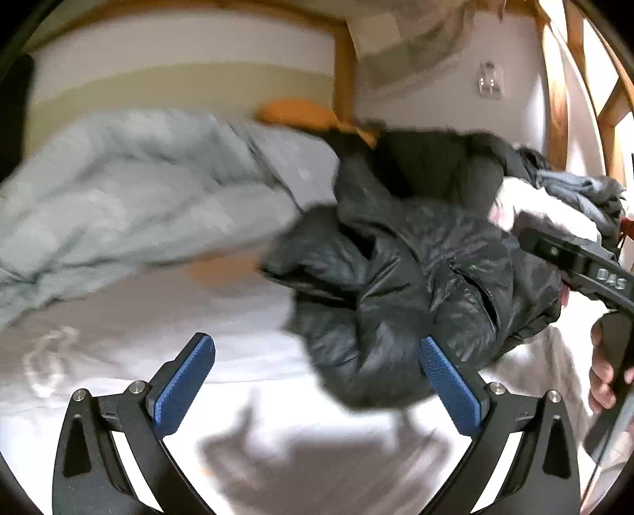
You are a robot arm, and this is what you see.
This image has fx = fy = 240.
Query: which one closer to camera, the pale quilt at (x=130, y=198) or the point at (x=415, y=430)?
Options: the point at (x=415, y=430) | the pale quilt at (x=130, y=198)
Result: the point at (x=415, y=430)
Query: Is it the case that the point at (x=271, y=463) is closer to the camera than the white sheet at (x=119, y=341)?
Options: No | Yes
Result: Yes
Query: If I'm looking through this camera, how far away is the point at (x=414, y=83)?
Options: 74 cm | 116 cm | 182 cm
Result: 74 cm
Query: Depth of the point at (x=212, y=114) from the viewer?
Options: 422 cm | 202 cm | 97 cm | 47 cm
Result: 47 cm
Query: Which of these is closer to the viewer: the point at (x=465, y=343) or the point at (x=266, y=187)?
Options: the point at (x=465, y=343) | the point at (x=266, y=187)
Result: the point at (x=465, y=343)
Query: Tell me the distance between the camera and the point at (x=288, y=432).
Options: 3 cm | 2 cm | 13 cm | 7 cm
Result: 13 cm
